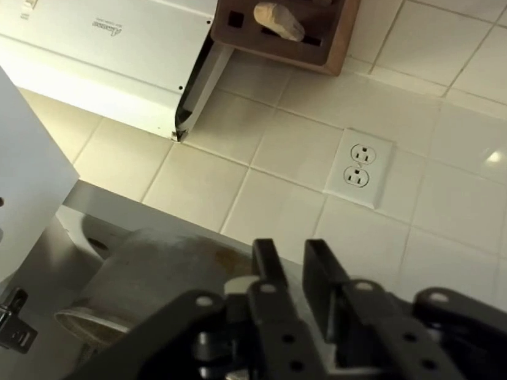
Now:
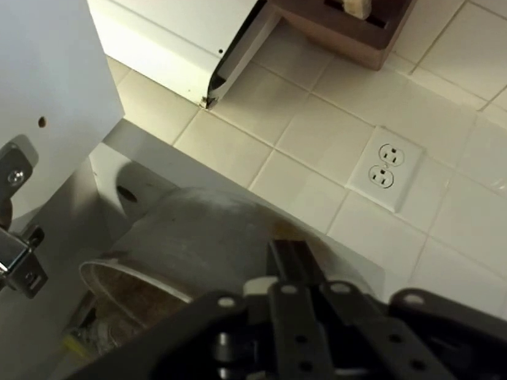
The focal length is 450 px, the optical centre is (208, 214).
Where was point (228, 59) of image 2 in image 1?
[191, 92]
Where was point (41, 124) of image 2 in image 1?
[0, 204]
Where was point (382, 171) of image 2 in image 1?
[357, 171]
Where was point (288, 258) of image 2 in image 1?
on the gripper
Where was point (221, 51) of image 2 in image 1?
[180, 87]
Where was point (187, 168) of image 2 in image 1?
[142, 215]
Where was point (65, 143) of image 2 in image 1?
[26, 214]
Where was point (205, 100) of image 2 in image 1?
[175, 134]
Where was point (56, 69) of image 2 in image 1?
[3, 156]
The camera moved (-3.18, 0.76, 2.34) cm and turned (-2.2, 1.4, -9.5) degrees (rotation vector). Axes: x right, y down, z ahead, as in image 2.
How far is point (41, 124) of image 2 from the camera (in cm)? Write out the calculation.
Match in image 1: (0, 204)
Lens distortion: small
Without the rotation = (0, 204) rotated by (2.2, -1.4, 9.5) degrees = (-8, 151)
Disparity in x = -8 − 41 = -49 px
Pixels from centre = -8 − 208 = -216 px
Depth = (focal length × move right − pixels from centre × move ahead) / disparity = (450 × (-3.18) − (-216) × 2.34) / (-49) = (-1431 − (-505.44)) / (-49) = -925.56 / (-49) = 18.9 cm
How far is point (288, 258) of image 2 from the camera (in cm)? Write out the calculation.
Match in image 1: it moves with the camera, so can't triangulate
Estimated depth ≈ 14.9 cm
